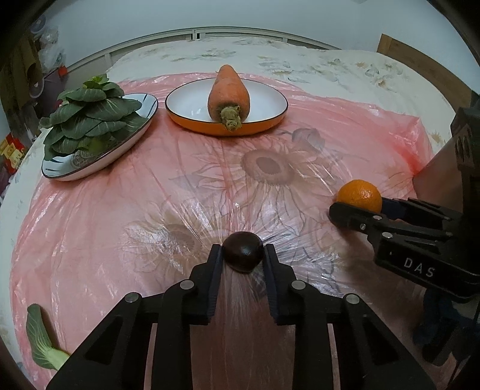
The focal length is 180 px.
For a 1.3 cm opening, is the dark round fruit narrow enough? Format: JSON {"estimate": false}
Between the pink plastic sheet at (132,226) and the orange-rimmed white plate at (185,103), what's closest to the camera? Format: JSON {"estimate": "pink plastic sheet"}
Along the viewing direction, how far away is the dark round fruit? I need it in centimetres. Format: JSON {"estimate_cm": 10.8}
